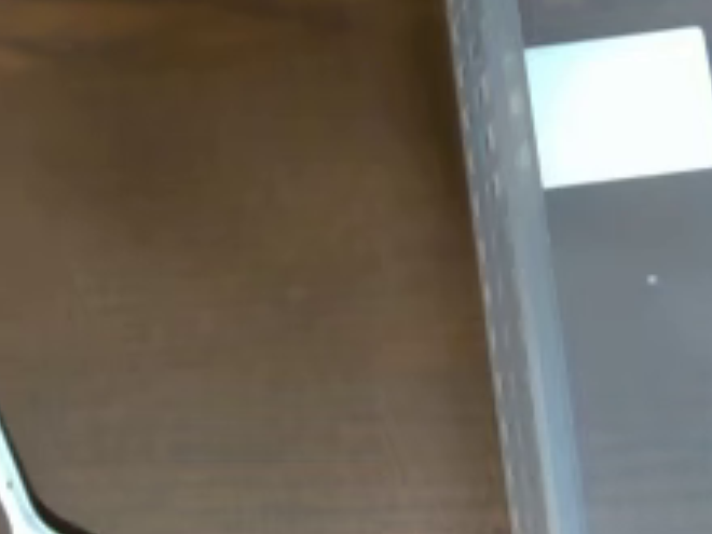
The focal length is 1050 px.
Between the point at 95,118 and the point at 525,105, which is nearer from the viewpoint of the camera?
the point at 525,105

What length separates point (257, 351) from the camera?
0.33 meters

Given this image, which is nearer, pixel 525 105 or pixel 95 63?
pixel 525 105

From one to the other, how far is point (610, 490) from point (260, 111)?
15.9 centimetres

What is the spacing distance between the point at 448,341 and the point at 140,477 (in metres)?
0.10

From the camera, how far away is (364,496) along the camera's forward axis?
325 millimetres

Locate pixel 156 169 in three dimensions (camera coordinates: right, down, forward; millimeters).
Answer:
(-64, -31, 332)

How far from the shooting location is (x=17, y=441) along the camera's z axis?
0.32 metres

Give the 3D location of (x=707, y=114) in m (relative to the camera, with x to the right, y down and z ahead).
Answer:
(0.107, -0.047, 0.354)

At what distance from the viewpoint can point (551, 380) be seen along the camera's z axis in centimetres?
25.0

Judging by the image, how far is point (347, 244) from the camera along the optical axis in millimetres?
336

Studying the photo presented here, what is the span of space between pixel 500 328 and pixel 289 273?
6.6 centimetres

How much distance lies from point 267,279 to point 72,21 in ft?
0.34

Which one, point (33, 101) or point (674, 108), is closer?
point (33, 101)

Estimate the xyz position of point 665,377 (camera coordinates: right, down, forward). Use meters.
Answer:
(0.093, 0.034, 0.341)

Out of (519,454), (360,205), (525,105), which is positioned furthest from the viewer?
(360,205)

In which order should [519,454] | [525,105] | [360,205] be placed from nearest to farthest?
[525,105] → [519,454] → [360,205]

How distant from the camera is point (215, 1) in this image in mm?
342

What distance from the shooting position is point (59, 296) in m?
0.32

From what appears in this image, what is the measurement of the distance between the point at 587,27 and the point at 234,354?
0.15 metres

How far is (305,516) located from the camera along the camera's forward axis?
0.32 meters

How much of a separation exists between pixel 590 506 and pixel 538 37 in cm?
14.7

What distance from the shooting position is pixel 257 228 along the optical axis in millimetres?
333
